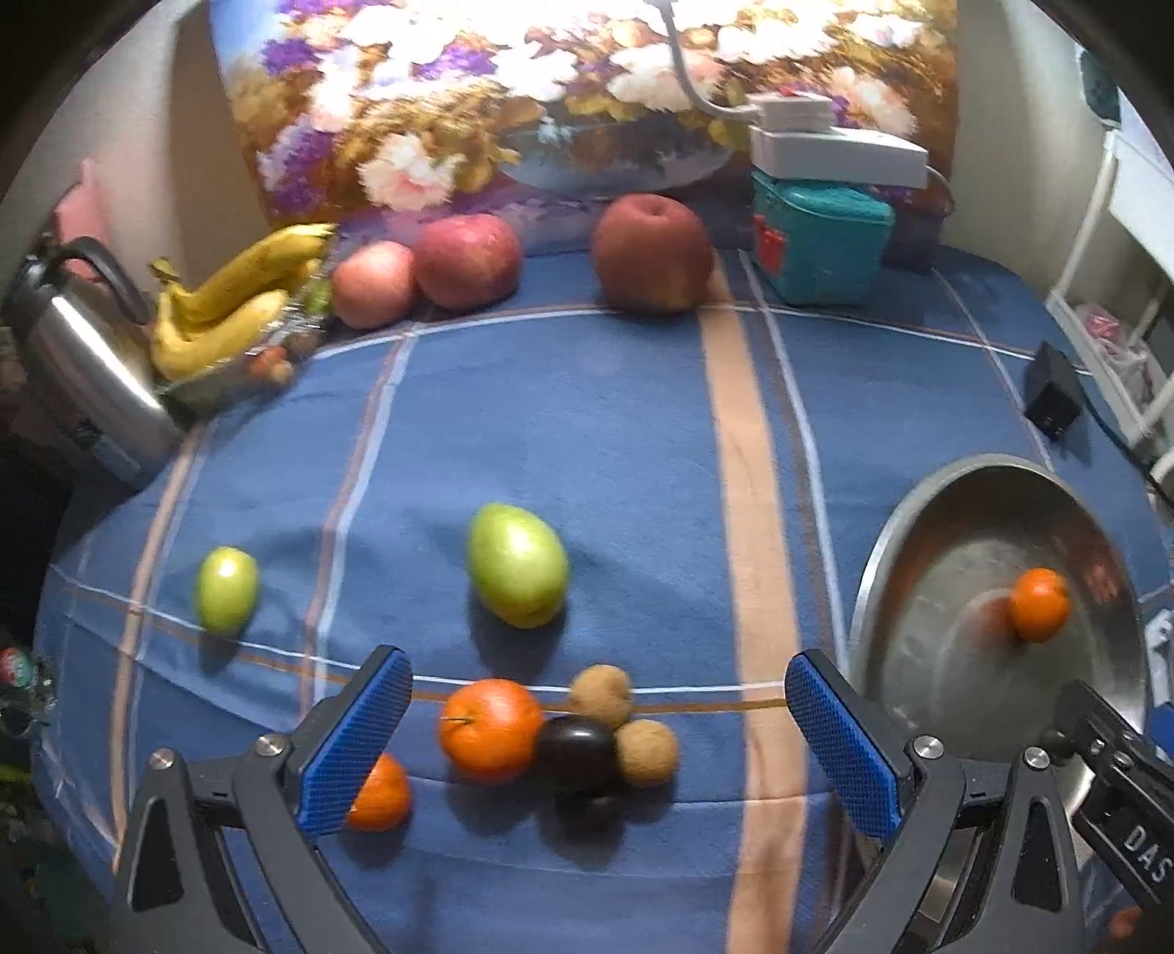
Planning a pinch grasp on the green fruit seen at column 519, row 568: how wide is it (m)?
Approx. 0.040m
For this image, determine the depth of the small orange seen at column 381, row 806. Measure in m.
Approx. 0.132m
How far do you reckon the small orange seen at column 381, row 806 is from the teal box seen at column 821, row 236 (m)?
Approx. 0.363m
Depth of the teal box from the viewer (m)?
Approx. 0.208m
